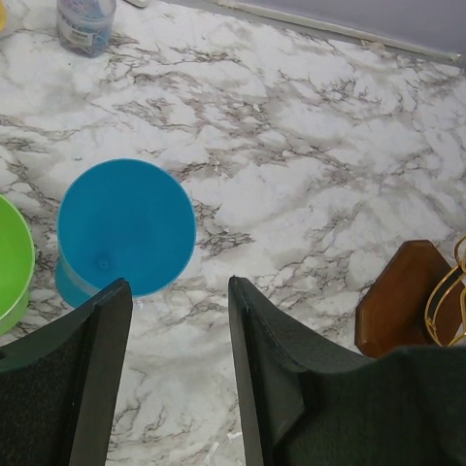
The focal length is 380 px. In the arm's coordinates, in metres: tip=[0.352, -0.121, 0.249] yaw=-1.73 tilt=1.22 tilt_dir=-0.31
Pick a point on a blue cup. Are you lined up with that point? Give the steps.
Blue cup: pixel (141, 204)
Spot straight below the gripper: (92, 330)
Offset right in the picture: about 0.006 m
Offset up in the picture: about 0.071 m
Picture right, in the arm's axes = (cos(yaw), sin(yaw)) = (cos(-1.73), sin(-1.73)) = (-0.159, -0.987)
Picture up, in the arm's axes = (-sin(yaw), cos(yaw)) = (0.987, -0.159)
Move = offset right * picture right + offset up * picture up = 0.006 * (-0.159, -0.987) + 0.071 * (0.987, -0.159) = (0.069, -0.017) m
Target = tip + move = (0.352, -0.121) + (0.069, -0.017) = (0.421, -0.138) m
Distance to move = sqrt(0.069^2 + (-0.017)^2) = 0.071 m
Lined up (within 0.02 m)? 0.071 >= 0.02, so no
